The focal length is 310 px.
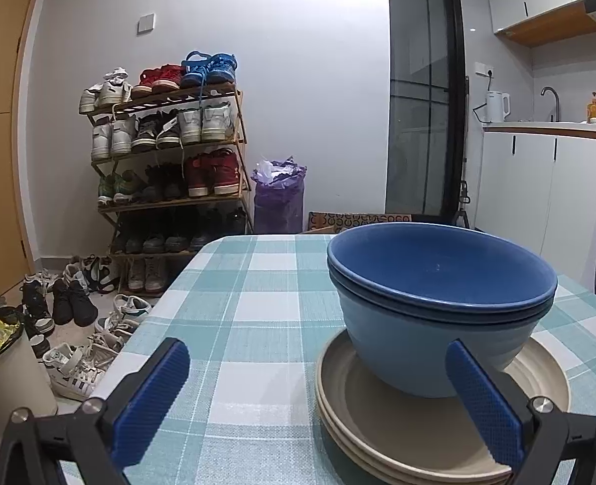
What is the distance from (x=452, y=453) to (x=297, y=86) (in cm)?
139.3

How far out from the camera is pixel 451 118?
1885 mm

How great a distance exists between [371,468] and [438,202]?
2.249 m

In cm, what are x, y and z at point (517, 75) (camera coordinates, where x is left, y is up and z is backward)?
(-170.7, 135.8, -169.4)

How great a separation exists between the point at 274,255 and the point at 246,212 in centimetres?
76.6

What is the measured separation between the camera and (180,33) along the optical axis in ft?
3.791

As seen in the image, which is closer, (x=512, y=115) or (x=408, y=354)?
(x=408, y=354)

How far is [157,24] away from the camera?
1.133 m

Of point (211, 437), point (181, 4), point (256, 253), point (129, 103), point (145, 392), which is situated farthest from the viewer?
point (181, 4)

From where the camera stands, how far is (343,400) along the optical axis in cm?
19.5

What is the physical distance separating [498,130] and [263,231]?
1.759 meters

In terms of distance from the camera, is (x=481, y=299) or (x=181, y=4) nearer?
(x=481, y=299)

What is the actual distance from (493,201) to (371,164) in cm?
113.4

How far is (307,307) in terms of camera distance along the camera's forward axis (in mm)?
369

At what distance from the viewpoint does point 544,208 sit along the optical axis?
128.8 cm

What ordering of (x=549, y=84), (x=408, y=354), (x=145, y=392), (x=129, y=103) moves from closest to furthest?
(x=145, y=392)
(x=408, y=354)
(x=129, y=103)
(x=549, y=84)

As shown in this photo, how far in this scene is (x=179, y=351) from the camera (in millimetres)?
104

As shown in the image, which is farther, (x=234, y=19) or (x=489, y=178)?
(x=489, y=178)

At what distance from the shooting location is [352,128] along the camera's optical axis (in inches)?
51.65

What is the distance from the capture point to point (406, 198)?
2.098 metres

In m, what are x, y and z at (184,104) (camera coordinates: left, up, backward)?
(0.497, 0.596, -1.165)

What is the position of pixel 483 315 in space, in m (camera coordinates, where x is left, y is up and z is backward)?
(-0.087, -0.034, -0.123)

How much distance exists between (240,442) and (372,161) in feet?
4.410
